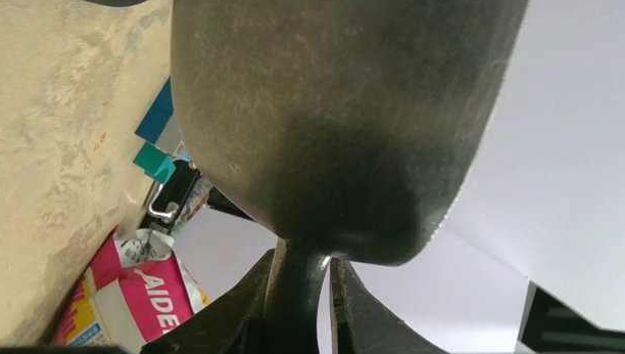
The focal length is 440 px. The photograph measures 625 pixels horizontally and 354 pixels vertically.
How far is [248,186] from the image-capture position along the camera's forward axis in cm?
9.3

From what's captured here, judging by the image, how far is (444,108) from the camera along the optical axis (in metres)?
0.078

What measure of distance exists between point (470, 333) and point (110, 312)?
950 millimetres

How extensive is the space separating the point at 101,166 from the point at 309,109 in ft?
1.102

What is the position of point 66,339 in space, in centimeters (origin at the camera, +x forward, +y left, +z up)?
(46.7, 25.9, -17.1)

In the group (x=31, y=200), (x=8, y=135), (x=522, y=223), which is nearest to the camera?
(x=8, y=135)

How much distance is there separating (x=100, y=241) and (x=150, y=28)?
281 millimetres

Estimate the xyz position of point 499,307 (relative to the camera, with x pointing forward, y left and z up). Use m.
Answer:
(1.165, -0.512, -0.355)

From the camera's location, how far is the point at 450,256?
116.1cm

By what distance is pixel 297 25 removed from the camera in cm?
7.7

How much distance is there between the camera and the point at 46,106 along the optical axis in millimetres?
246

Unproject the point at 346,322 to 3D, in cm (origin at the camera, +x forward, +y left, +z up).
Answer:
(8.4, -0.7, -2.8)

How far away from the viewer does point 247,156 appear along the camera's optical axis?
3.57 inches

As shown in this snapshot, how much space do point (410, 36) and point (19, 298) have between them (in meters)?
0.398

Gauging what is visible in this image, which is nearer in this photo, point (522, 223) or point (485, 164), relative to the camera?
point (485, 164)

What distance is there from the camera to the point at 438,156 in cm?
8.1

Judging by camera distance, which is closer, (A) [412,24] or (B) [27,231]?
(A) [412,24]

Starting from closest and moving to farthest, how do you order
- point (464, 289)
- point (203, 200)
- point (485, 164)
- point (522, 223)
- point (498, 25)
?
point (498, 25), point (203, 200), point (485, 164), point (522, 223), point (464, 289)

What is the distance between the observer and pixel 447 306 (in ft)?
3.701

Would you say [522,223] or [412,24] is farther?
[522,223]

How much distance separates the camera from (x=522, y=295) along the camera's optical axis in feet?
3.912

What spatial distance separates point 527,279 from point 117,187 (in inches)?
45.20

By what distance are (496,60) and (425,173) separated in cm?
2.3
